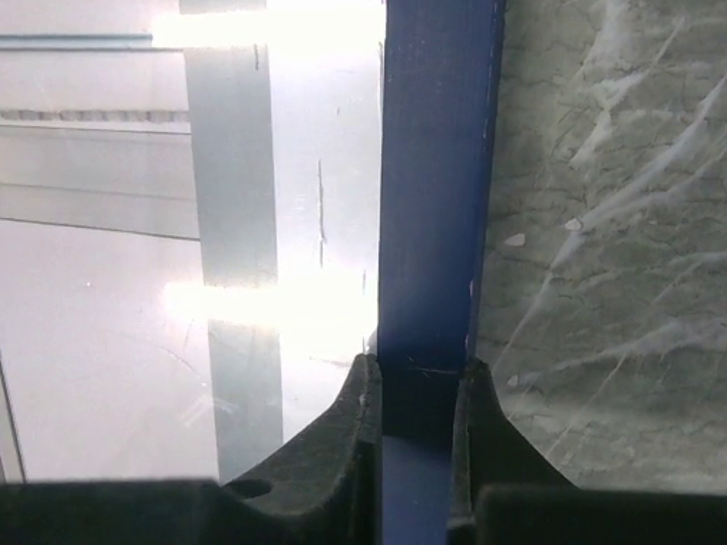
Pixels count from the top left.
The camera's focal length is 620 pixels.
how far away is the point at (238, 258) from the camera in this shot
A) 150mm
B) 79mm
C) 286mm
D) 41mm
A
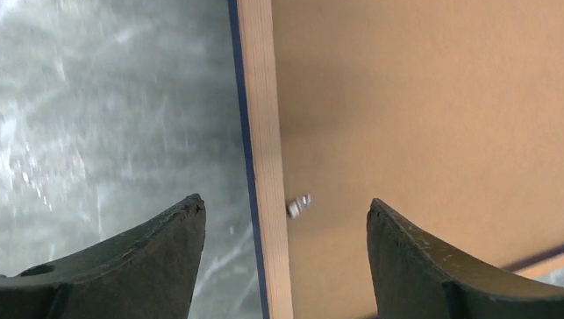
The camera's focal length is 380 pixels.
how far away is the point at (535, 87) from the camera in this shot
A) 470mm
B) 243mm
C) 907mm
B
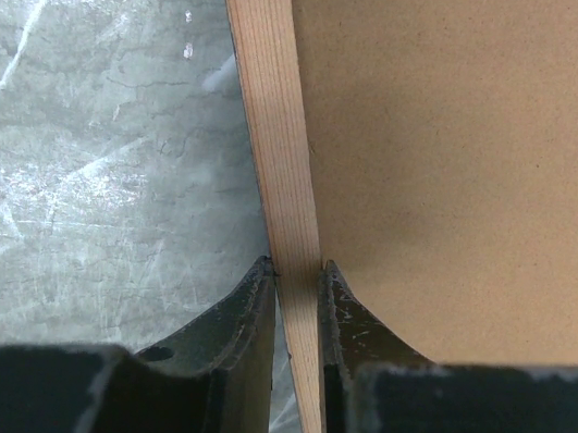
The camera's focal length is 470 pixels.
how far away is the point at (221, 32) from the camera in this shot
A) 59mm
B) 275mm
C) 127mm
C
